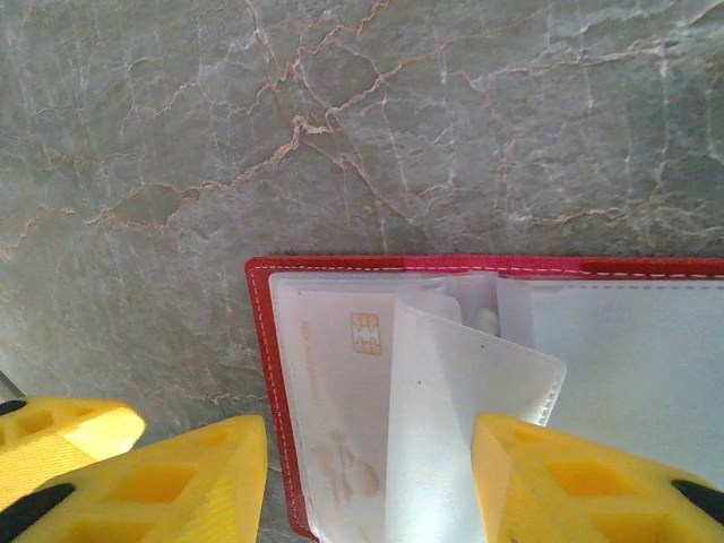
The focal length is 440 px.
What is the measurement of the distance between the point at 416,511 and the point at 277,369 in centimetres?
6.3

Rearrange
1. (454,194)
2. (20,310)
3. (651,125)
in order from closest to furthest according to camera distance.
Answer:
(651,125)
(454,194)
(20,310)

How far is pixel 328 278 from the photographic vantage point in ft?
0.405

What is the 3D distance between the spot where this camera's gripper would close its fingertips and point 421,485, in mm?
28

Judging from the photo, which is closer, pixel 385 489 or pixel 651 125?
pixel 651 125

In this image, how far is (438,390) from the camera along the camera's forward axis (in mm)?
100

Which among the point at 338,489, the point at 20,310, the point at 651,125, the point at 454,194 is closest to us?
the point at 651,125

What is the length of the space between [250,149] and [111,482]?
0.102 m

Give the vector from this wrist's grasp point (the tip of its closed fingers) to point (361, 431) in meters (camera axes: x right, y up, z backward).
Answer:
(-0.002, -0.010, -0.029)

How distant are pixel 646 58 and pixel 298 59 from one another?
3.30 inches

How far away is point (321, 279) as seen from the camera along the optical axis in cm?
12.4

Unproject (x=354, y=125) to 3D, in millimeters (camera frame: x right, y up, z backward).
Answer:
(-3, 38, -116)

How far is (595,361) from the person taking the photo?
0.092 metres

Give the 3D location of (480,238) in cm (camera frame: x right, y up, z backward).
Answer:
(2.7, 0.7, -10.4)

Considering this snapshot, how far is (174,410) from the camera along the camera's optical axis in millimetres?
210

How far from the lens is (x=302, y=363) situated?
13.2 cm

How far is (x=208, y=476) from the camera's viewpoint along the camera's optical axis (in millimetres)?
66

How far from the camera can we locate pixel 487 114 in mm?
96

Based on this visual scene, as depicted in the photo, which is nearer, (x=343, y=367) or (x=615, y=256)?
(x=615, y=256)

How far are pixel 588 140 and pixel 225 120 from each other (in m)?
0.109

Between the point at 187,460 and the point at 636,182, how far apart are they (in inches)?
3.72

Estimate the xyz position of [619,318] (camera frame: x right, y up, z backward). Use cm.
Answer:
(5.1, -1.0, -8.8)

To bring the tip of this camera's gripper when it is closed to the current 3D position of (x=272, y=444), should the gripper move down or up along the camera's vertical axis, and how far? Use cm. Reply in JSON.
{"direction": "down", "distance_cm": 3.3}

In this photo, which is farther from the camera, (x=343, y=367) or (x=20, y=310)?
(x=20, y=310)

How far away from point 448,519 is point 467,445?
23mm

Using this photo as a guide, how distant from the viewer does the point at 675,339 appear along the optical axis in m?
0.084

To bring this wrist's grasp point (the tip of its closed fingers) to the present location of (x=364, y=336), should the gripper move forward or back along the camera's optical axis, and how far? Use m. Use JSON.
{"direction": "forward", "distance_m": 0.019}
